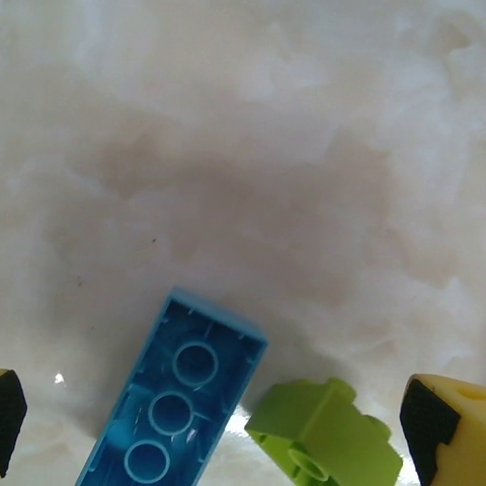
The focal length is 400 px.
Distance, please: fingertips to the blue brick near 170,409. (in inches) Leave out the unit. 1.3
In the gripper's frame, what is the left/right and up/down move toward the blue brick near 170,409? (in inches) left 0.5 / down 1.0
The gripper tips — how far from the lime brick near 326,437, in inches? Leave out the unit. 1.4
